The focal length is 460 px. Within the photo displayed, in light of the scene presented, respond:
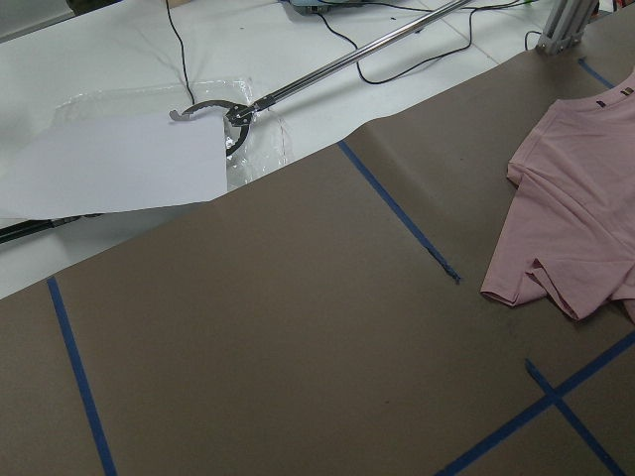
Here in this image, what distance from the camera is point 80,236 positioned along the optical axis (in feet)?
2.26

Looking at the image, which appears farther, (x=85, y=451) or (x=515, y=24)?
(x=515, y=24)

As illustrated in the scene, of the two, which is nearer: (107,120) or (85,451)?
(85,451)

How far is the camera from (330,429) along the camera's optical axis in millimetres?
449

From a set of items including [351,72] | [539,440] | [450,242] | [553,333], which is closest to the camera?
[539,440]

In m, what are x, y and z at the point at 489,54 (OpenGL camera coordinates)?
(0.332, 0.362, -0.893)

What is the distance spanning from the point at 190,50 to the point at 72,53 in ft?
0.79

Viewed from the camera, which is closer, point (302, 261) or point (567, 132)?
point (302, 261)

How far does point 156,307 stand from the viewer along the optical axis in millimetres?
522

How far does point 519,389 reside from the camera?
1.514ft

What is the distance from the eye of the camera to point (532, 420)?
0.45m

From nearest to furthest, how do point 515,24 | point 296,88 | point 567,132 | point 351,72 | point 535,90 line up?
1. point 567,132
2. point 535,90
3. point 296,88
4. point 351,72
5. point 515,24

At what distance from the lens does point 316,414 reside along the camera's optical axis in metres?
0.46

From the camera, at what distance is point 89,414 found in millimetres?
465

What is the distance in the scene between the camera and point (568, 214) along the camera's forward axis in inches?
22.22

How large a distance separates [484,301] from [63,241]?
0.59 meters

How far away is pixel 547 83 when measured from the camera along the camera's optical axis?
0.69 meters

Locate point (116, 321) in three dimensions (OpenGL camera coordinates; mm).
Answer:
(-225, -91, -515)

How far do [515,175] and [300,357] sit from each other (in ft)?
1.19

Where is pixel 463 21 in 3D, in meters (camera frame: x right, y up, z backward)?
(0.300, 0.452, -0.948)

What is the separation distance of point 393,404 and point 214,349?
19.4 cm

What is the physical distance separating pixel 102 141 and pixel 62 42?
1.159ft

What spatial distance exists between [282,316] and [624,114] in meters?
0.56
